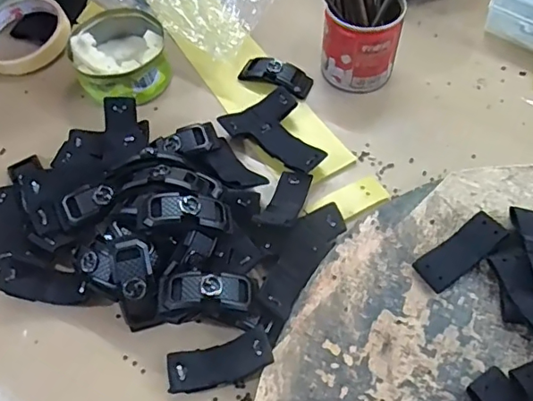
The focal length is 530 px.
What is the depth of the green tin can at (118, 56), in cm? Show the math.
Edges: (68, 57), (166, 57)
Actual size ≈ 8.7 cm
Apparent size = 166 − 68 = 98 px
Depth = focal length × actual size / apparent size = 530 × 8.7 / 98 = 47.1 cm
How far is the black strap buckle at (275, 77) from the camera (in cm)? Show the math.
Edges: (244, 66), (311, 87)
Actual size ≈ 6.3 cm
Apparent size = √((311 − 244)² + (87 − 66)²) = 70 px
Depth = focal length × actual size / apparent size = 530 × 6.3 / 70 = 47.7 cm
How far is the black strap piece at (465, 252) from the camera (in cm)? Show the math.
Edges: (424, 280), (497, 222)
Actual size ≈ 6.3 cm
Apparent size = √((497 − 424)² + (280 − 222)²) = 93 px
Depth = focal length × actual size / apparent size = 530 × 6.3 / 93 = 35.9 cm
